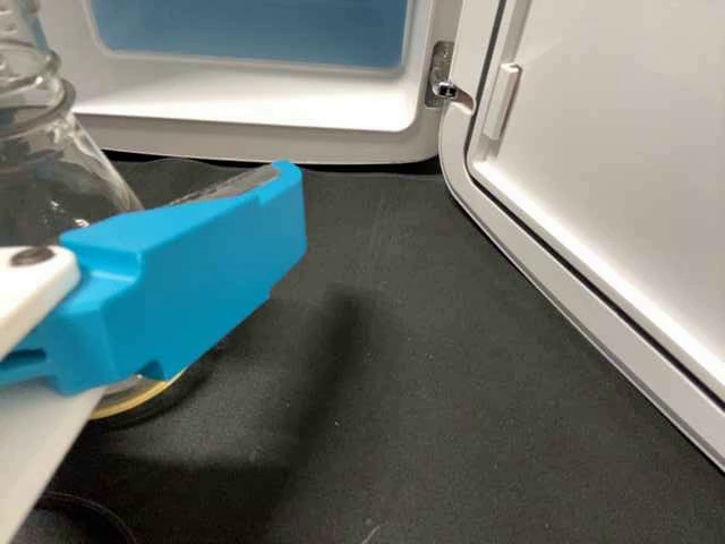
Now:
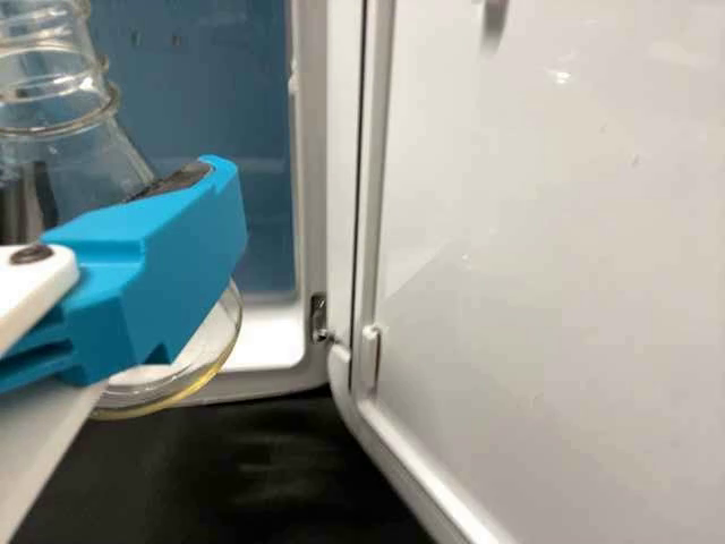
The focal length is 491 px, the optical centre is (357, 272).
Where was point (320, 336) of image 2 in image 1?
[441, 87]
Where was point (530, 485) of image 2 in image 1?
[698, 194]
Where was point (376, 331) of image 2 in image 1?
[517, 68]
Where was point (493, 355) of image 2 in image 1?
[691, 43]
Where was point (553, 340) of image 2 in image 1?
out of view
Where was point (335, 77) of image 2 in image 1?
out of view
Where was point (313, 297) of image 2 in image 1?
[436, 47]
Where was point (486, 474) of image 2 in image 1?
[636, 199]
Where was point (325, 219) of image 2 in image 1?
out of view
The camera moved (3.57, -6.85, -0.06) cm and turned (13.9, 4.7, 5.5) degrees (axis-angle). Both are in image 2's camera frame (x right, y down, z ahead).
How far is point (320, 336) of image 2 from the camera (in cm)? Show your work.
In image 1: (441, 87)
Lens distortion: small
With the camera's turn undone = (441, 87) rotated by (-13.9, -4.7, -5.5) degrees = (385, 210)
Shift in y = 210 - 336 = -126 px
Pixels from centre = 210 - 272 = -62 px
Depth = (focal length * move down - pixels from centre * move ahead) / shift = (491 * (-6.85) - (-62) * (-0.06)) / (-126) = (-3363.35 - 3.72) / (-126) = -3367.07 / (-126) = 26.7 cm
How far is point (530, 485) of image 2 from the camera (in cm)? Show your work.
In image 1: (698, 194)
Lens distortion: small
With the camera's turn undone = (698, 194) rotated by (-13.9, -4.7, -5.5) degrees = (634, 286)
Shift in y = 286 - 485 = -199 px
Pixels from centre = 286 - 272 = 14 px
Depth = (focal length * move down - pixels from centre * move ahead) / shift = (491 * (-6.85) - 14 * (-0.06)) / (-199) = (-3363.35 - (-0.84)) / (-199) = -3362.51 / (-199) = 16.9 cm
